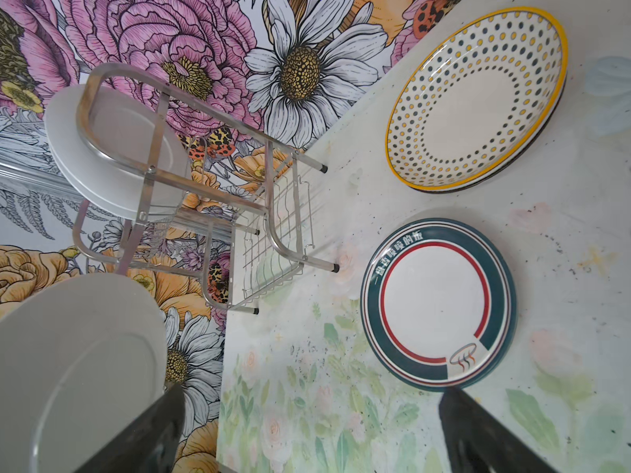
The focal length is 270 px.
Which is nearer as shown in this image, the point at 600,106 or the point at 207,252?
the point at 600,106

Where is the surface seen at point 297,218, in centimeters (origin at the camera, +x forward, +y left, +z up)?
(50.9, 3.5, 2.9)

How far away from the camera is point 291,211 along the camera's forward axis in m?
0.694

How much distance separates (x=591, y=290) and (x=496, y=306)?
0.251 feet

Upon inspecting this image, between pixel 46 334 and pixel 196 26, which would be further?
pixel 196 26

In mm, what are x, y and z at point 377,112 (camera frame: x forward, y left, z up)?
(529, -119, 224)

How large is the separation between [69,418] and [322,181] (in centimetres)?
53.6

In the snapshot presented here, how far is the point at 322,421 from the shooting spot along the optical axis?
1.469 feet

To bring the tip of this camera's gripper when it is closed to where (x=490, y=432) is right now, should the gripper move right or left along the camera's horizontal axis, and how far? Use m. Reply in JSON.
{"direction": "right", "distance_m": 0.048}

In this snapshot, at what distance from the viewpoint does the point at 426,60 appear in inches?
15.40

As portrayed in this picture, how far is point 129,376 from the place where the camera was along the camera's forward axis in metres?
0.201

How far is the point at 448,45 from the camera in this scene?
1.225 feet

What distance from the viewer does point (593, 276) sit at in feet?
0.812

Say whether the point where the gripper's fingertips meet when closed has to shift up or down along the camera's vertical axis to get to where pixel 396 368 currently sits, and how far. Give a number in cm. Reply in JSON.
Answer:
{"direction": "down", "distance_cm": 10.5}

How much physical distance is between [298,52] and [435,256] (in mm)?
424

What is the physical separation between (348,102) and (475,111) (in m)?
0.318

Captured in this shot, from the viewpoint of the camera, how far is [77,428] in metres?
0.162

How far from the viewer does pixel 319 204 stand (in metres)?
0.605

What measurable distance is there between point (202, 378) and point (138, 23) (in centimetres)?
82.4

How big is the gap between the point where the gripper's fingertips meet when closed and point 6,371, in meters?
0.172

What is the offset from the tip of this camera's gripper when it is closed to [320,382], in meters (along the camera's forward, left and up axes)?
(0.382, -0.010, -0.196)

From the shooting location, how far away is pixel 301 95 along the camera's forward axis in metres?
0.583

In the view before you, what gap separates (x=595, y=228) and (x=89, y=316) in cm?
43.5

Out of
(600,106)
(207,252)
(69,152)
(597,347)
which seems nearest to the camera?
(597,347)

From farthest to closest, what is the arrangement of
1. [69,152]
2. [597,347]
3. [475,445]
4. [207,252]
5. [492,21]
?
[207,252] > [492,21] > [69,152] > [597,347] > [475,445]

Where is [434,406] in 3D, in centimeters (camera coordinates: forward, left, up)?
(32.0, -14.8, -19.8)
